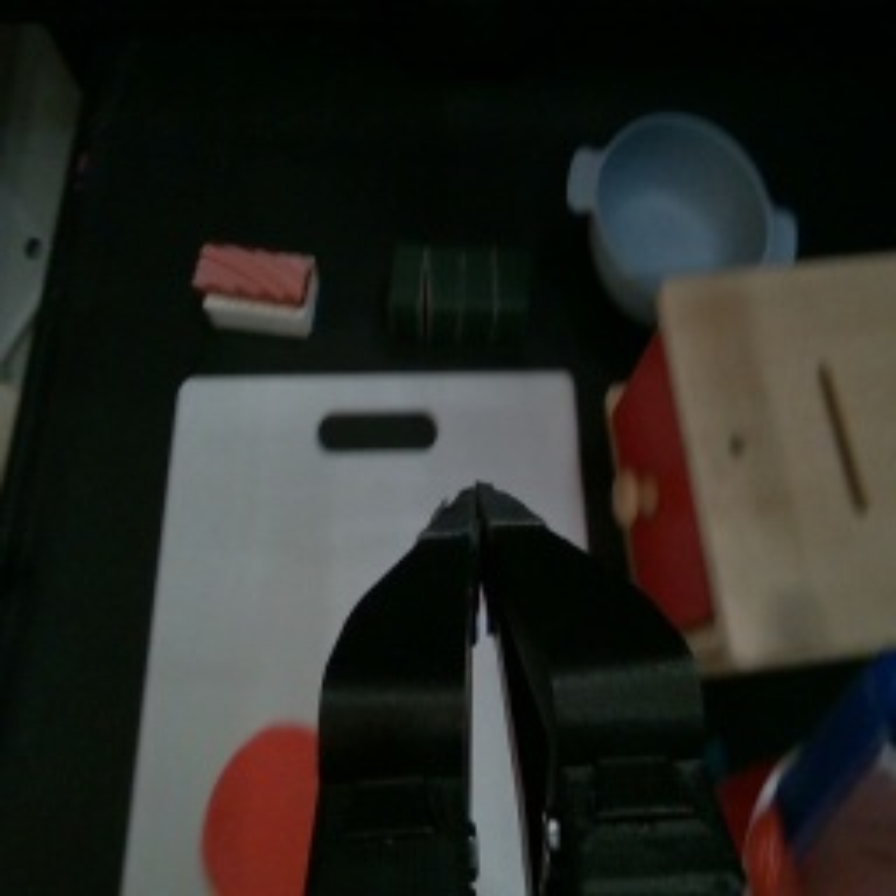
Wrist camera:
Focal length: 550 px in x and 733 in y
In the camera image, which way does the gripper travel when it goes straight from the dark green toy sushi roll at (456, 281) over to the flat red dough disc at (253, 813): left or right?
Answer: left
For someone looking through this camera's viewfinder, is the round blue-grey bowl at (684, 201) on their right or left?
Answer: right
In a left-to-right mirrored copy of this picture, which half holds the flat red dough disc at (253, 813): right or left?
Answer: right
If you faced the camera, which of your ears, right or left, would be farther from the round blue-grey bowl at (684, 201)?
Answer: right
